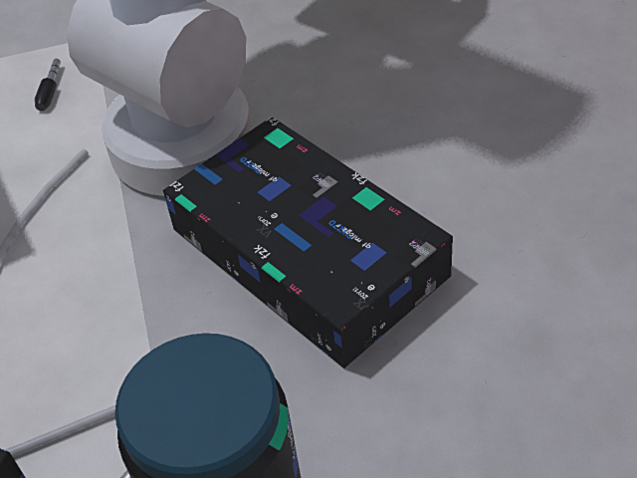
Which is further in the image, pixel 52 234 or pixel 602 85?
pixel 602 85

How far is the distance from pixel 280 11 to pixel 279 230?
0.965ft

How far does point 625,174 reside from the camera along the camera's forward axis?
67.3 cm

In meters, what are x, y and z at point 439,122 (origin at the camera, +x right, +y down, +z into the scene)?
(0.090, -0.087, 0.722)

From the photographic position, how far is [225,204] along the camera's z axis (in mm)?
626

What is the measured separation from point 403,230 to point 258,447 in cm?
22.2

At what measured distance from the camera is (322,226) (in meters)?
0.606

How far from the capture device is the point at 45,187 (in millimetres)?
699

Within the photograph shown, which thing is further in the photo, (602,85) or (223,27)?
(602,85)

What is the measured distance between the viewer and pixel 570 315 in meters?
0.597

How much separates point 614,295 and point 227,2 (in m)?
0.432

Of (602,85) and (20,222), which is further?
(602,85)

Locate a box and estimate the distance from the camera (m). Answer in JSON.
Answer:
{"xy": [311, 238], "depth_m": 0.601}

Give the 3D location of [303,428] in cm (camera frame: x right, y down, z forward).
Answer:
(-0.9, 11.0, 55.8)

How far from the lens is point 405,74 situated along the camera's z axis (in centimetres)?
76.3

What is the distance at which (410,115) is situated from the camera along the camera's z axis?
2.397ft

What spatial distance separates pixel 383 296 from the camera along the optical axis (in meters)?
0.570

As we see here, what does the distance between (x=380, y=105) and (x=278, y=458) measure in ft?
1.232
